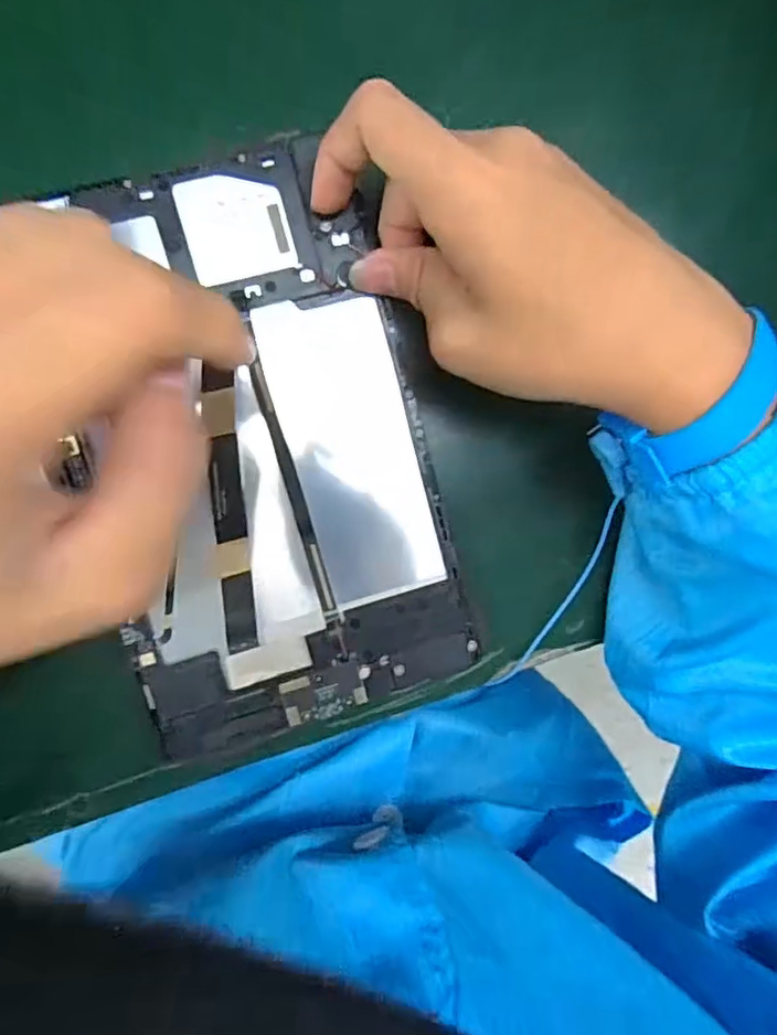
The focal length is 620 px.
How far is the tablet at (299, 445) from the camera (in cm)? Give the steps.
Edge pixels: (185, 169), (323, 722)
True size: about 24.2 cm
Apparent size = sqrt((323 - 185)^2 + (722 - 169)^2) = 570 px
Distance from the camera = focal length * true size / apparent size = 620 * 24.2 / 570 = 26.3 cm
